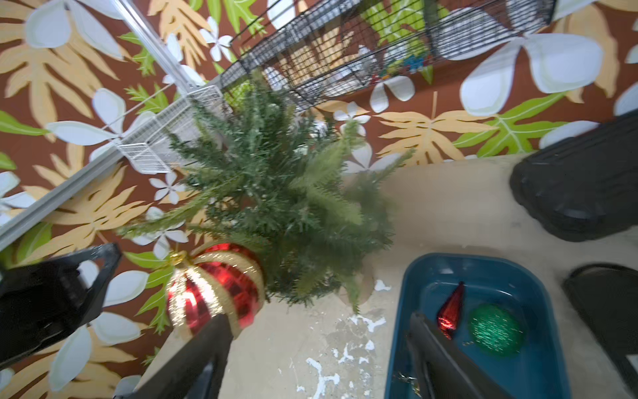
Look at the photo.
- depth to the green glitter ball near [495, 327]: 27.9 cm
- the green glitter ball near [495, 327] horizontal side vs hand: right
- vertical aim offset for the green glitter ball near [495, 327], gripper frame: down by 17.1 cm
